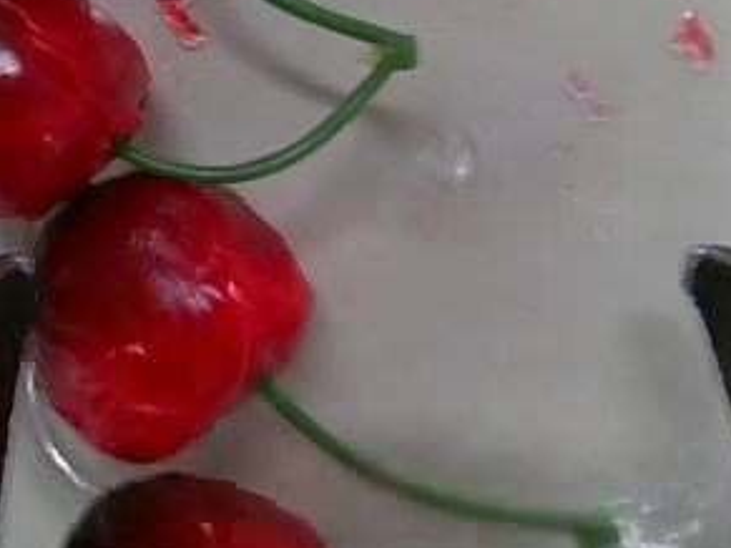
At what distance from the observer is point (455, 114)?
11.2 centimetres

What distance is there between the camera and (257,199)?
114 millimetres

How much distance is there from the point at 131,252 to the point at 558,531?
0.060 metres

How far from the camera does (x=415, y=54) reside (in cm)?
11.1

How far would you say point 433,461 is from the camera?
0.391 ft

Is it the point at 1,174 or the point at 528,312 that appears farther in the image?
the point at 528,312

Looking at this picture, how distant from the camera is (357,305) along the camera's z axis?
11.6 cm

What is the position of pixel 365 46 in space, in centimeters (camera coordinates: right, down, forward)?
(0.0, -2.6, 11.1)

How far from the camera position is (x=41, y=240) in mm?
103

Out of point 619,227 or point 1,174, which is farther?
point 619,227

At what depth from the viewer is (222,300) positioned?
0.327ft

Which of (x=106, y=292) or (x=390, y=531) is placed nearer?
(x=106, y=292)

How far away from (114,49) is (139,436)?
4.0cm

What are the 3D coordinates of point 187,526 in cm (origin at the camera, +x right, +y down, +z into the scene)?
(-1.8, 2.5, 10.1)

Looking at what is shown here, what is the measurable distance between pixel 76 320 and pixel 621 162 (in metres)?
0.063

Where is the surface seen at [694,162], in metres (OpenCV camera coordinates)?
(0.037, -0.013, 0.115)

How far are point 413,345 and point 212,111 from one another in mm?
36

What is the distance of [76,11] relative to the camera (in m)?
0.092

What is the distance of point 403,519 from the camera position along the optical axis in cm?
12.0

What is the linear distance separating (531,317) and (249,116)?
0.040 m

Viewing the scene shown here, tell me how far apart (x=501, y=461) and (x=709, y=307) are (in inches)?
1.20
